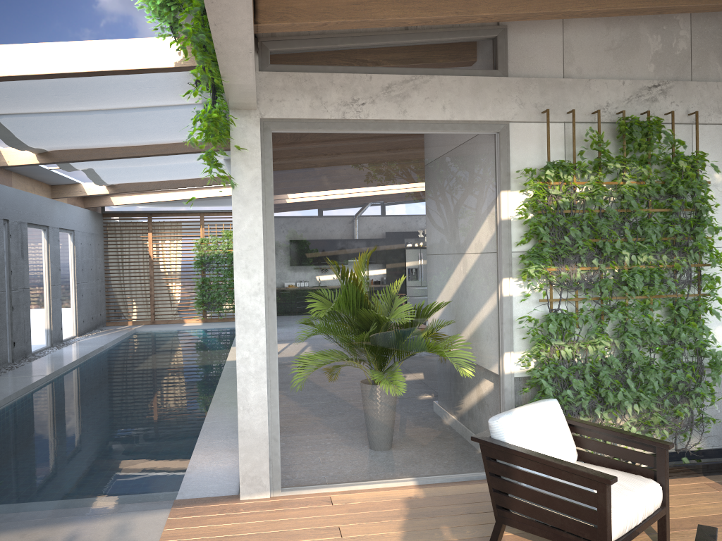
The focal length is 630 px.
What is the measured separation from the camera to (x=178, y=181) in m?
13.6

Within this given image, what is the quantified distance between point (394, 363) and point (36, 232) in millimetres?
10204

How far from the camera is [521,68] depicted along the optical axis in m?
4.65

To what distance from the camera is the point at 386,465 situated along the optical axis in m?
4.56

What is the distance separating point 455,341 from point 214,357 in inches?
302

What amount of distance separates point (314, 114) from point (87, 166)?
7575 millimetres

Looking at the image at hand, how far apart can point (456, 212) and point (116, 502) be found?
129 inches

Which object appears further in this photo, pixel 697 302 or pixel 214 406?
pixel 214 406

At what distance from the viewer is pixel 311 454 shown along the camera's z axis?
4.48 m

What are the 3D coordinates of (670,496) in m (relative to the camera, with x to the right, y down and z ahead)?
(2.09, 1.53, 4.23)

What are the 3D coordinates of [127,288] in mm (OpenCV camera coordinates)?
(-6579, 506, 17601)

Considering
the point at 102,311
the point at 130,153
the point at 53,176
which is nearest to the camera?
the point at 130,153

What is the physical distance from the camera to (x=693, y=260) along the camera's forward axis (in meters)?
4.69

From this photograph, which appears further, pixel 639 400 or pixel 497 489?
pixel 639 400

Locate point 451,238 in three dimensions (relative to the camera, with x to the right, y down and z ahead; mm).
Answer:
(669, -237, 4614)

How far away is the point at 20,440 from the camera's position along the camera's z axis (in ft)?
20.6

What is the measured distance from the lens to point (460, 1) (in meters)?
4.03

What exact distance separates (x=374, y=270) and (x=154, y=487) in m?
2.44

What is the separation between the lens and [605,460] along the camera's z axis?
12.3ft

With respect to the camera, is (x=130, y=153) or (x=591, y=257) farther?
(x=130, y=153)

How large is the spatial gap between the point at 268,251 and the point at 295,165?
2.10ft

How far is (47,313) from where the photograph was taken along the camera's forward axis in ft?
41.7

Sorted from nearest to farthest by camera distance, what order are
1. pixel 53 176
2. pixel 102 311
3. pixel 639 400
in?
pixel 639 400, pixel 53 176, pixel 102 311
